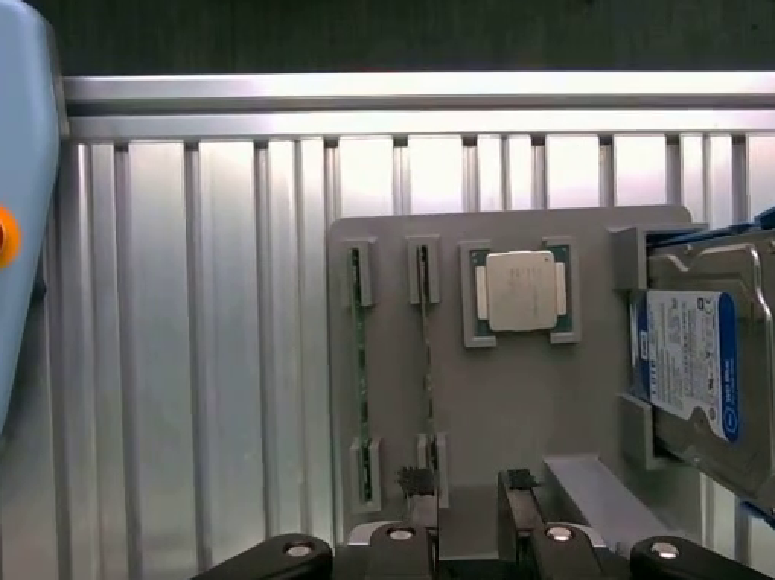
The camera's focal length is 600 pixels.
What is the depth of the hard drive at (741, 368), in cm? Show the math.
True size: about 10.2 cm
Endpoints: (737, 231), (745, 501)
Apparent size = sqrt((745 - 737)^2 + (501 - 231)^2) = 270 px
Depth = focal length * true size / apparent size = 600 * 10.2 / 270 = 22.7 cm
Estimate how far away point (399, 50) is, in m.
1.185
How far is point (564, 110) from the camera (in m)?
0.350
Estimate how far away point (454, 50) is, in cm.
119.2
